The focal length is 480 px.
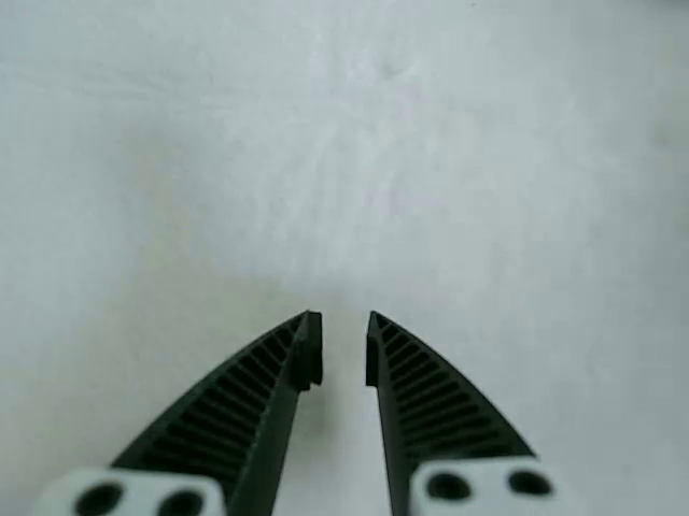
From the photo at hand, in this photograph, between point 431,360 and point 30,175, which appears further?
point 30,175

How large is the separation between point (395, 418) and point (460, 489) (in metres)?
0.022

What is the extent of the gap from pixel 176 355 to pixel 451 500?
11.4cm

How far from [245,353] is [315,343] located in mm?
23

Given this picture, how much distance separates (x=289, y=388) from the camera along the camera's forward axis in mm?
111

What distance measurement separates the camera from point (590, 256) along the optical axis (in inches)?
5.73

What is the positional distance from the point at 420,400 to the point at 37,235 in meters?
0.158

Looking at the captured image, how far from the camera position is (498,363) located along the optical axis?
14.3 centimetres

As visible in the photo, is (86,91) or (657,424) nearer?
(657,424)

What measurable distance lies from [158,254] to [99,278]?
2.3cm

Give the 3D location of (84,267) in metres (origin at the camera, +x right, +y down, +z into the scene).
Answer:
(-0.093, 0.003, 0.174)

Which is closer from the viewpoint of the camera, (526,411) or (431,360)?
(431,360)

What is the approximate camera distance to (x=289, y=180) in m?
0.169

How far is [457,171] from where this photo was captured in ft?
0.521

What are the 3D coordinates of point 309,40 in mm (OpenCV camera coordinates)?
(-13, -80, 180)

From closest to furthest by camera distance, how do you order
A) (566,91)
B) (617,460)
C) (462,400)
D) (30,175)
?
1. (462,400)
2. (617,460)
3. (566,91)
4. (30,175)

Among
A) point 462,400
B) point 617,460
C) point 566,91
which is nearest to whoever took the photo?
point 462,400

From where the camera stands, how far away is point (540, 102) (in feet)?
0.523

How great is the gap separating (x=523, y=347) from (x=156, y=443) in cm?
10.3

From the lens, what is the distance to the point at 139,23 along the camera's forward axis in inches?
7.72

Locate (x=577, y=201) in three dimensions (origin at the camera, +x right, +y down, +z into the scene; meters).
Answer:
(0.071, -0.017, 0.150)

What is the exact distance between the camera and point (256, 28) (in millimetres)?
186

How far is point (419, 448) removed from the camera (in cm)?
8.3
